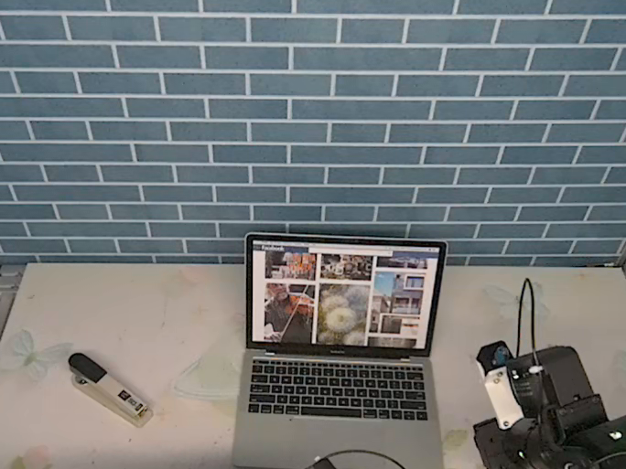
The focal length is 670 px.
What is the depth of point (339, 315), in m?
1.06
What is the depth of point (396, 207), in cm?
115.6
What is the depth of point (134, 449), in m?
1.00
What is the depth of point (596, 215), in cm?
118.5
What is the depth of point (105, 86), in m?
0.99
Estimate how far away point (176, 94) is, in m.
0.99
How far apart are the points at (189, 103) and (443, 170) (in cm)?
42.0
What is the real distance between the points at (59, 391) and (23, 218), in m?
0.33
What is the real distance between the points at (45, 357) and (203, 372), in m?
0.26
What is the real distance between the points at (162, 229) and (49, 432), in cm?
40.5
